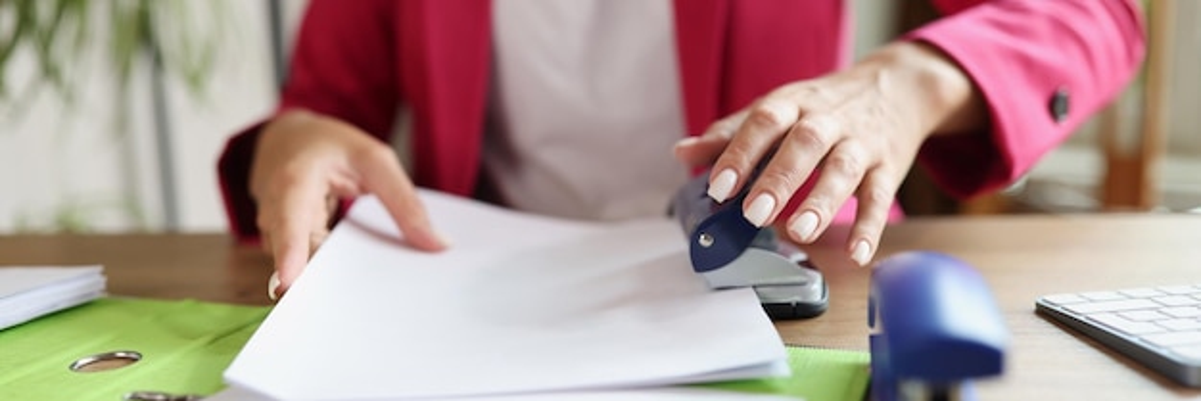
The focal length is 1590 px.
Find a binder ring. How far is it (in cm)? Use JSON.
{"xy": [106, 361], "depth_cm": 64.7}
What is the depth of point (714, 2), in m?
0.933
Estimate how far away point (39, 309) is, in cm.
71.7
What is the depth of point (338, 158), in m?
0.844
